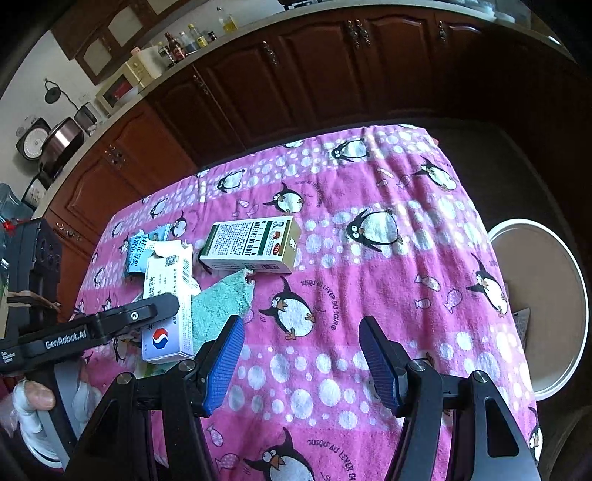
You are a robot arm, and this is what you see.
I want to know how far the pink penguin-print cloth at pixel (x=389, y=241) is from the camera. Give it in metres. Number only.
0.202

camera to the spot at pixel (x=274, y=338) distance pls
Give it in metres. Number only.
0.197

So is the spot at pixel (x=236, y=325) further from the camera than 0.059 metres, would you say?
Yes.

Next, the distance between the pink penguin-print cloth at pixel (x=389, y=241) and the spot at pixel (x=391, y=275). Give it in metres. Number only.
0.035

Give the 3D distance separating the spot at pixel (x=397, y=282) and the spot at pixel (x=315, y=91). Give it in metres. Number only.
1.168

Camera-wise, the spot at pixel (x=306, y=273) or the spot at pixel (x=384, y=411), which is closer?
spot at pixel (x=384, y=411)

Give me the range from the camera to the spot at pixel (x=397, y=282). Give it in metres. Number only.
0.180

Please determine how far apart the spot at pixel (x=236, y=325) and the spot at pixel (x=274, y=338) are. Give it in metres. Number only.
0.094

